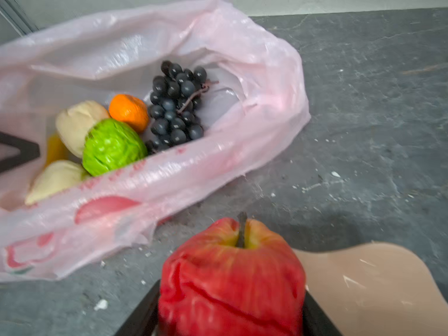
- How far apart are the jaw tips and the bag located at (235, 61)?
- 8 in
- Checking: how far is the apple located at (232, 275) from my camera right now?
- 3 in
